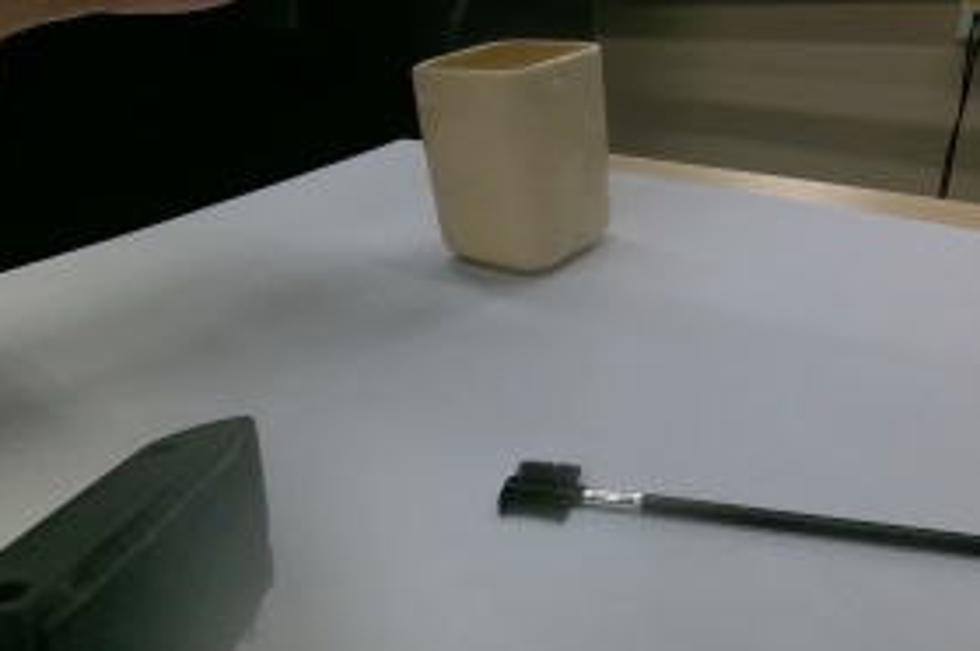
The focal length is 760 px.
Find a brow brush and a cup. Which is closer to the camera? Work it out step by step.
Brow brush: at (544, 488), depth ≈ 26.6 cm
Cup: at (512, 120), depth ≈ 37.5 cm
Depths: 26.6 < 37.5
Closer: brow brush
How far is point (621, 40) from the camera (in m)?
1.65
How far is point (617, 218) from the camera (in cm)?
49.0
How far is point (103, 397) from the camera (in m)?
0.35
